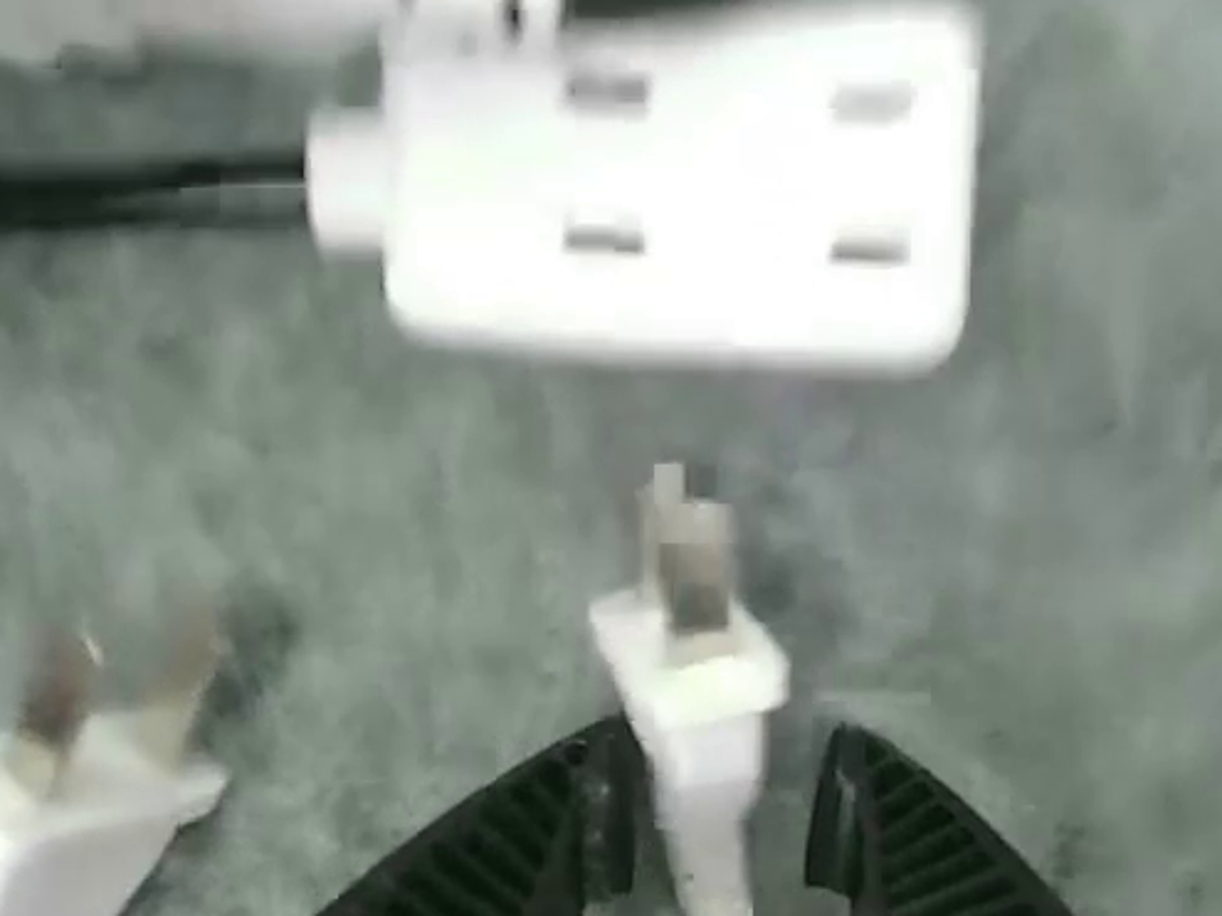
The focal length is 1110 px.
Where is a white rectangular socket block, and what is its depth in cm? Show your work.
Position in the image: (734, 186)
Edges: (309, 185), (971, 185)
Size in pixels = 971 - 309 = 662 px
Real size ~ 5.7 cm
Distance = focal length * real size / size in pixels = 1110 * 5.7 / 662 = 9.6 cm
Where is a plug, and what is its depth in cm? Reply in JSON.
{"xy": [60, 811], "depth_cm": 9.6}
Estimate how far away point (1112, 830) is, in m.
0.132
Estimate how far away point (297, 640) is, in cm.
11.4
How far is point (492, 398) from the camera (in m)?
0.112
